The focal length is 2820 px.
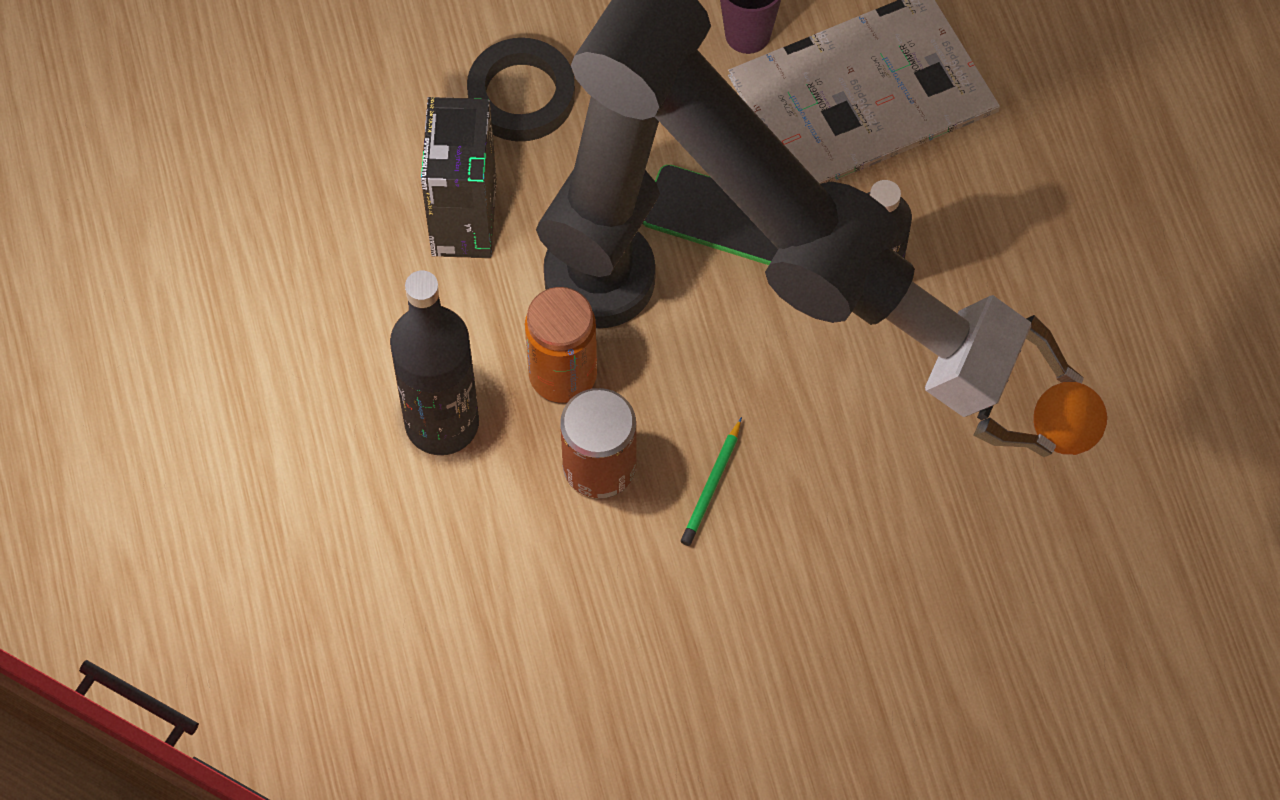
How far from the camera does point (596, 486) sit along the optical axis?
279.3 centimetres

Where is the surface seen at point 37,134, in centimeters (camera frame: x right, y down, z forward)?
(-64.1, -28.3, 300.1)

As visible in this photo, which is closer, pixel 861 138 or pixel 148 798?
pixel 148 798

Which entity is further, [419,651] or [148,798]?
[419,651]

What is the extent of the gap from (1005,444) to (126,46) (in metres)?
1.081

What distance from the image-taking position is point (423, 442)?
2824mm

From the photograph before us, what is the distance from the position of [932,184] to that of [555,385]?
472 mm

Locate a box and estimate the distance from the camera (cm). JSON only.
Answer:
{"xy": [459, 177], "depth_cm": 279.1}

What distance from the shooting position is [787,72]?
302.1 cm

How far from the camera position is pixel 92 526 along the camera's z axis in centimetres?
281.1

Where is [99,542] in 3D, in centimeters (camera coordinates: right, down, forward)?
(-53.7, 14.2, 280.4)

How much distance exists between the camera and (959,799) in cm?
269.4

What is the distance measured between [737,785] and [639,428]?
1.269ft

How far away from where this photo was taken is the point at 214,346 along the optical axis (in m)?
2.895

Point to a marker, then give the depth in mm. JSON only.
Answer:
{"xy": [710, 485], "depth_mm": 2819}

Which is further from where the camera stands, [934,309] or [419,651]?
[419,651]

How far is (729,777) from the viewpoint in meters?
2.702

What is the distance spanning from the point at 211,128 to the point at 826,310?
79.2cm

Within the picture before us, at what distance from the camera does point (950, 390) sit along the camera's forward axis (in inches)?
102.28
